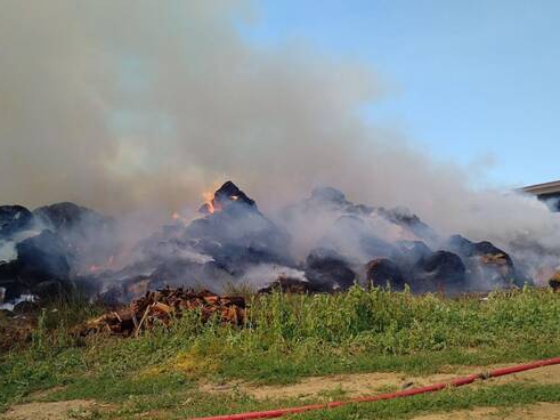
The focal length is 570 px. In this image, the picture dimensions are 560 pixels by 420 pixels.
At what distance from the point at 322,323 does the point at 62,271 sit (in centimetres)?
1352

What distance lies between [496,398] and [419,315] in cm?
482

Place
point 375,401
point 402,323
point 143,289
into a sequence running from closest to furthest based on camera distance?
point 375,401
point 402,323
point 143,289

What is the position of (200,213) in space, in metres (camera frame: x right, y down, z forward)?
(-3.41, 0.17, 24.15)

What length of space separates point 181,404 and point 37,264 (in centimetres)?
1569

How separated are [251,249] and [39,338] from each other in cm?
1158

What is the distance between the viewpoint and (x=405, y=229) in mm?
26318

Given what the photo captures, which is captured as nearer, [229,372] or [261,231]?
[229,372]

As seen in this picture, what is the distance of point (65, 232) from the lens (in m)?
23.0

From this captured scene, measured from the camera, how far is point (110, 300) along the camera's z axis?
692 inches

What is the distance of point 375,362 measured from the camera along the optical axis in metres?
8.18

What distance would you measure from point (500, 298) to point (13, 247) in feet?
56.5

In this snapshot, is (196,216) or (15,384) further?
(196,216)

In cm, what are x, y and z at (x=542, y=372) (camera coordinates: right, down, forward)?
(351, 218, 757)

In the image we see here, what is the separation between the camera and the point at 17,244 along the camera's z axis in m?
21.0

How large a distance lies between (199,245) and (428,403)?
1556cm

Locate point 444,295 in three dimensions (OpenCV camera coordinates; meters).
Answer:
(5.50, 2.85, 18.93)

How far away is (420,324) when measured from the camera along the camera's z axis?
10291 millimetres

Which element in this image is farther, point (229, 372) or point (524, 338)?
point (524, 338)

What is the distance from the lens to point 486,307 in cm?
1252

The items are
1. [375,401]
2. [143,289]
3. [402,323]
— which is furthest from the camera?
[143,289]

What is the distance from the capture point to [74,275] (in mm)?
20211

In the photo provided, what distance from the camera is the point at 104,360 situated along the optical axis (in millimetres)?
9348
